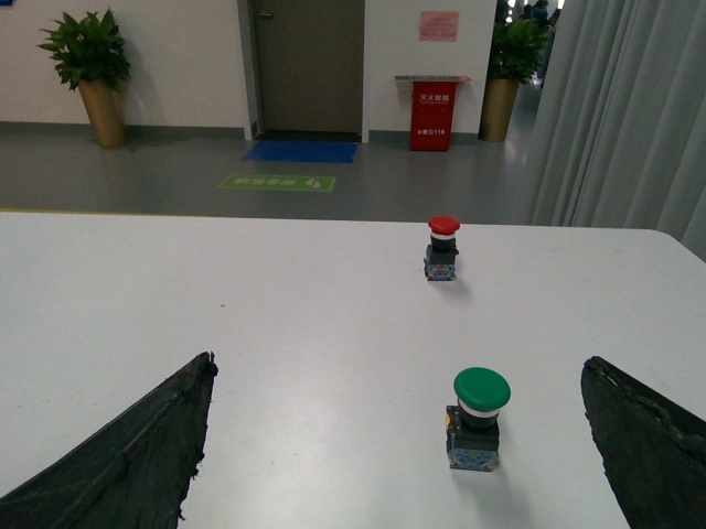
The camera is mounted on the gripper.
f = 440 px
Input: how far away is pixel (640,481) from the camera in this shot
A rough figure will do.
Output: 0.08 meters or so.
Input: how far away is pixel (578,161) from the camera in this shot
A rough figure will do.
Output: 1.51 meters or so.
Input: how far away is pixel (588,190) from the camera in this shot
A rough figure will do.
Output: 1.39 meters or so.
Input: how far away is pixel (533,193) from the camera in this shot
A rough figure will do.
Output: 1.83 meters or so.
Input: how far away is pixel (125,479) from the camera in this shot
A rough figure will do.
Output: 0.07 meters or so.
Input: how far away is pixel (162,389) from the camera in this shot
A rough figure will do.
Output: 0.08 meters or so.
